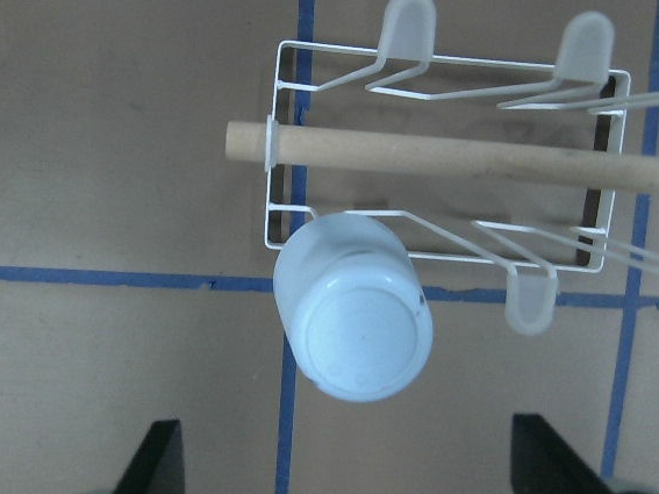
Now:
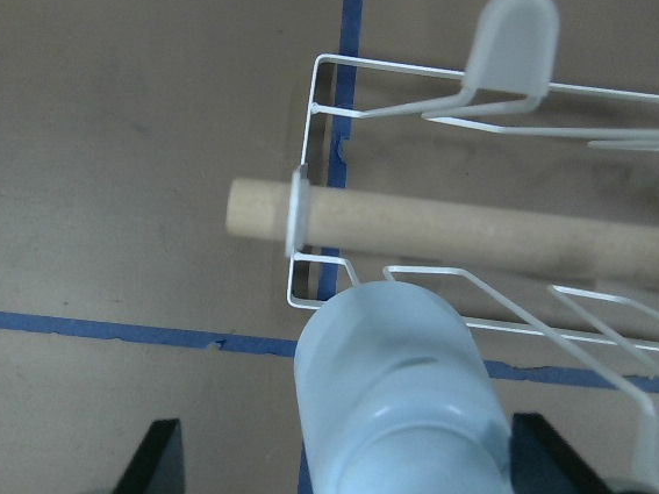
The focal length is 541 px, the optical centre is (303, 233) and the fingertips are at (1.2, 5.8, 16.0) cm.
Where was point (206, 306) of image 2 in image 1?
[198, 253]
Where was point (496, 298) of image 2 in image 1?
[431, 228]
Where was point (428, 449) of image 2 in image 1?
[367, 304]
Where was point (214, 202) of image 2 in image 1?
[201, 166]
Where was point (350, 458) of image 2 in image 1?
[314, 313]
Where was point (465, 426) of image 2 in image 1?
[392, 287]
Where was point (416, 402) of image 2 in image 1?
[359, 274]
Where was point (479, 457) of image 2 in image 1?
[402, 308]
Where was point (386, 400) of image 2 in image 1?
[338, 274]
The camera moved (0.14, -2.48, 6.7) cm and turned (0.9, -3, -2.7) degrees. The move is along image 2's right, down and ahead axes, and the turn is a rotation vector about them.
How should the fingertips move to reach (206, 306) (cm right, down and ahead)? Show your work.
Same point in image 1: (198, 253)
Lens distortion: small
Without the rotation = (198, 253) rotated by (-0.9, 3, 2.7) degrees = (226, 257)
Parallax in y = 257 - 306 = -49 px
Pixels from centre = 257 - 233 = 24 px
Depth = (focal length · move down - pixels from centre · move ahead) / parallax = (541 · (-2.48) - 24 · 6.7) / (-49) = (-1341.68 - 160.8) / (-49) = -1502.48 / (-49) = 30.7 cm
Right of the camera = (x - centre x) · depth / focal length = (206 - 303) · 30.7 / 541 = -5.5 cm
Down from the camera = (y - centre y) · depth / focal length = (306 - 233) · 30.7 / 541 = 4.1 cm
Offset = (right, down, depth) - fingertips = (-5.5, 4.1, 30.7) - (1.2, 5.8, 16.0) = (-6.7, -1.7, 14.7) cm
Is that point where the fingertips would close? no
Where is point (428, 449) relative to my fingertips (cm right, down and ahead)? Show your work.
Same point in image 1: (367, 304)
Lens distortion: small
Without the rotation = (367, 304) rotated by (-0.9, 3, 2.7) degrees = (392, 317)
Parallax in y = 317 - 449 = -132 px
Pixels from centre = 317 - 233 = 84 px
Depth = (focal length · move down - pixels from centre · move ahead) / parallax = (541 · (-2.48) - 84 · 6.7) / (-132) = (-1341.68 - 562.8) / (-132) = -1904.48 / (-132) = 14.4 cm
Right of the camera = (x - centre x) · depth / focal length = (428 - 303) · 14.4 / 541 = 3.3 cm
Down from the camera = (y - centre y) · depth / focal length = (449 - 233) · 14.4 / 541 = 5.7 cm
Offset = (right, down, depth) - fingertips = (3.3, 5.7, 14.4) - (1.2, 5.8, 16.0) = (2.1, -0.1, -1.6) cm
Is that point where the fingertips would close? maybe
